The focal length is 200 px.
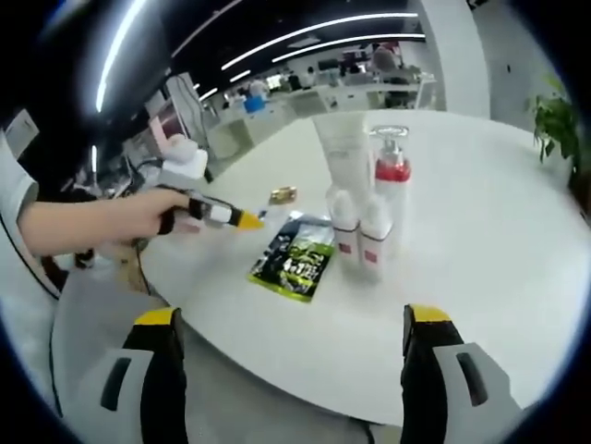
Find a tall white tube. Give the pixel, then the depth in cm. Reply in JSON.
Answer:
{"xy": [343, 155], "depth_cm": 19.7}

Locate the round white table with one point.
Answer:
(480,240)

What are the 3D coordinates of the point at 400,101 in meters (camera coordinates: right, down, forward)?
(1.730, -1.952, 2.323)

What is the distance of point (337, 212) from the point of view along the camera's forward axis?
0.193 metres

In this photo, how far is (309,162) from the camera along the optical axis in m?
0.559

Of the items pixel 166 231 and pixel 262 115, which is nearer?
pixel 166 231

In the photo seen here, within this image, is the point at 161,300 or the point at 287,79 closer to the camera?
the point at 161,300

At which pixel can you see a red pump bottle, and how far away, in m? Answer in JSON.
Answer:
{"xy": [391, 178], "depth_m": 0.173}

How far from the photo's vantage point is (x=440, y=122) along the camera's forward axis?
56.4 cm

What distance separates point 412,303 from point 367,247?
95 mm

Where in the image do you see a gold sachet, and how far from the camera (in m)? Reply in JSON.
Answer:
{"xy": [283, 195], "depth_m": 0.455}

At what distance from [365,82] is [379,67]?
1.562 feet

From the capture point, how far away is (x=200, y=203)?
258 millimetres

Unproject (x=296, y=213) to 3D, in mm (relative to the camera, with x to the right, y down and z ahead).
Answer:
(10, -21, 386)

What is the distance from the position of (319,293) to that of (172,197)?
0.239 m

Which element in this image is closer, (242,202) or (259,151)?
(242,202)

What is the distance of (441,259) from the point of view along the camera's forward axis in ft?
0.682

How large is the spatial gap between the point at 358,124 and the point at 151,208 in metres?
0.276

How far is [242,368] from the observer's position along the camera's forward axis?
0.189 metres

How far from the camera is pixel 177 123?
559 millimetres

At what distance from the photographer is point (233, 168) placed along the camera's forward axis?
75.4cm
